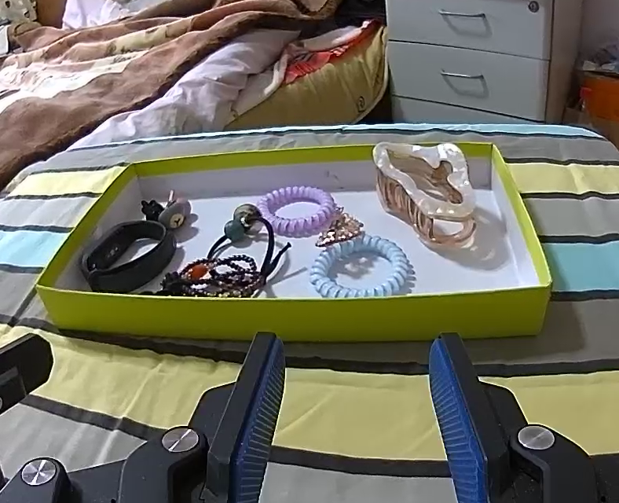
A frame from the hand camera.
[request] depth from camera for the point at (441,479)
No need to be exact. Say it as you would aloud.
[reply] seventeen centimetres
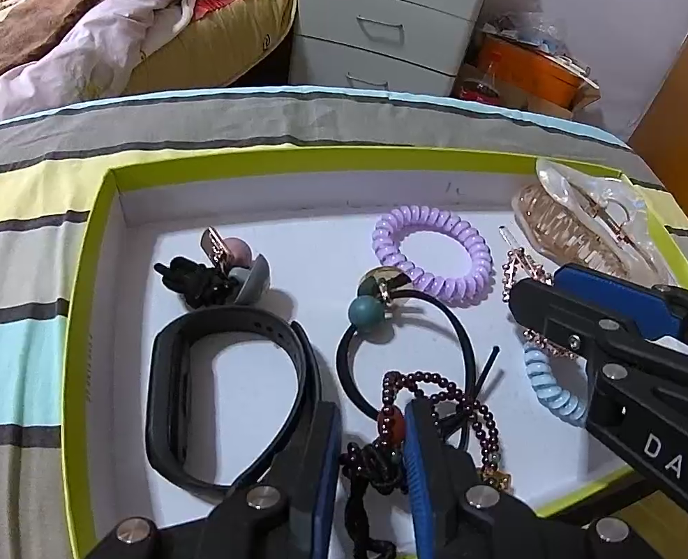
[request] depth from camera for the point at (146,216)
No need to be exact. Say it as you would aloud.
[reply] seventeen centimetres
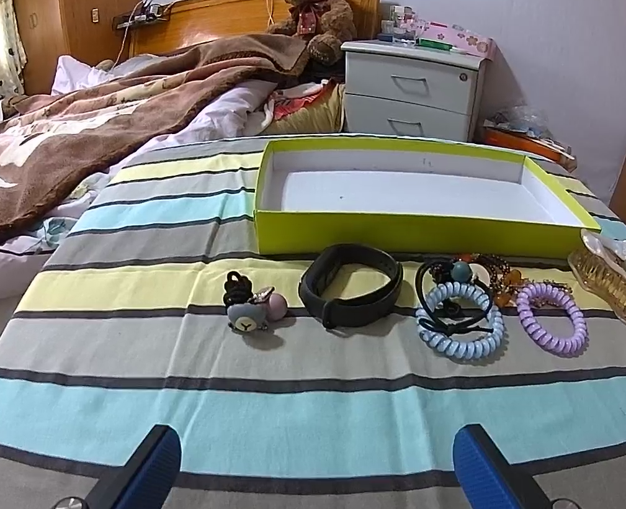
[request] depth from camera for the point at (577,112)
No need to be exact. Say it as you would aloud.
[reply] one hundred fourteen centimetres
